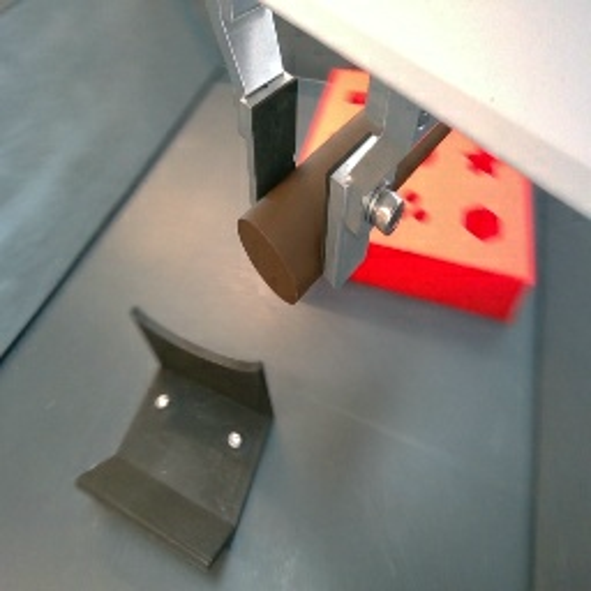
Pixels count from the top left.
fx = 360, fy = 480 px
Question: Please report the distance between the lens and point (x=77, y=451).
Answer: Approx. 0.324 m.

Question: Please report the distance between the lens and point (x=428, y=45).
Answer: Approx. 0.063 m.

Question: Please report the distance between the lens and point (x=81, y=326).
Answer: Approx. 0.389 m.

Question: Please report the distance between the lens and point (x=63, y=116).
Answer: Approx. 0.448 m.

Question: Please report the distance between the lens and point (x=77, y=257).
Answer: Approx. 0.431 m.

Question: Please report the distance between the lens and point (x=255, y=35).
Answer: Approx. 0.118 m.

